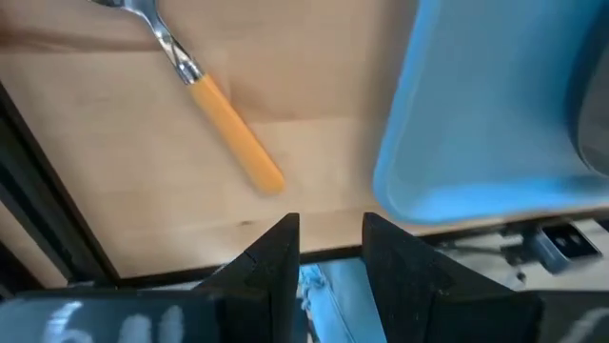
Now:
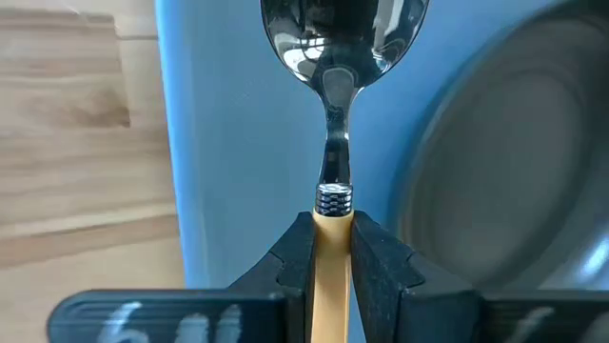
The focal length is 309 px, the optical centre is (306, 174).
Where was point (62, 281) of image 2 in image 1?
[296, 13]
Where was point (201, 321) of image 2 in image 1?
on the gripper
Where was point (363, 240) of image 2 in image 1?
on the gripper
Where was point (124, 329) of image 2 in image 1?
on the gripper
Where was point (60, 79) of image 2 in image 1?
out of view
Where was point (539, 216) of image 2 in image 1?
out of view
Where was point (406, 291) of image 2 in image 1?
on the gripper
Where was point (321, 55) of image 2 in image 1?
out of view
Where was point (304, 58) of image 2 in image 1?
out of view
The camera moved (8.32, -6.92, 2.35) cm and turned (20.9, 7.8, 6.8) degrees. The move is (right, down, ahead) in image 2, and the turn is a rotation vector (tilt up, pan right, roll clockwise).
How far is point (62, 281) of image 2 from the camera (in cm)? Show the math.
Match in image 1: (296, 13)
Lens distortion: small
With the camera's turn undone = (296, 13) rotated by (-20.9, -7.8, -6.8) degrees = (245, 141)
Disparity in x = 245 - 62 = 183 px
Pixels from centre = 245 - 306 = -61 px
Depth = (focal length * move right - pixels from centre * move ahead) / disparity = (309 * 8.32 - (-61) * 2.35) / 183 = (2570.88 - (-143.35)) / 183 = 2714.23 / 183 = 14.8 cm
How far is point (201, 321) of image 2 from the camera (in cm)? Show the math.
Match in image 1: it moves with the camera, so can't triangulate
Estimated depth ≈ 3.6 cm
